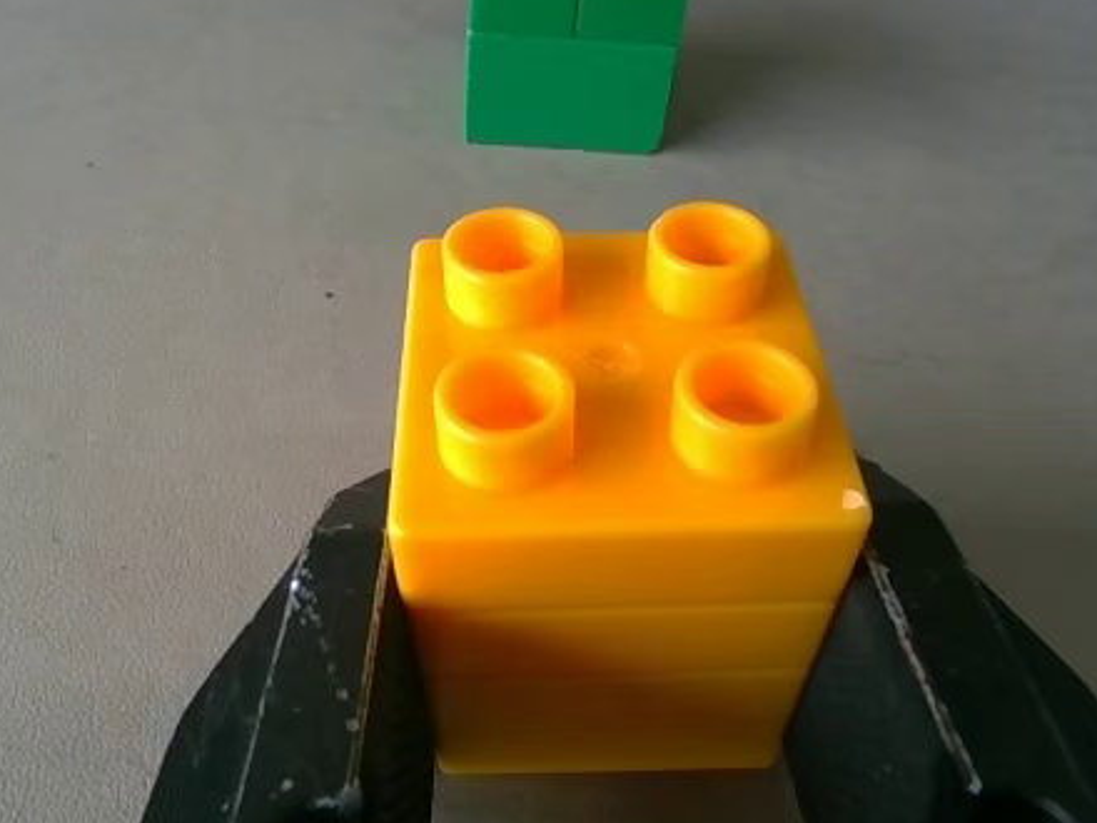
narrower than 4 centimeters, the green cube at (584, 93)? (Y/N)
Y.
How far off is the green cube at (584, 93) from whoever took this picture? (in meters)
0.154
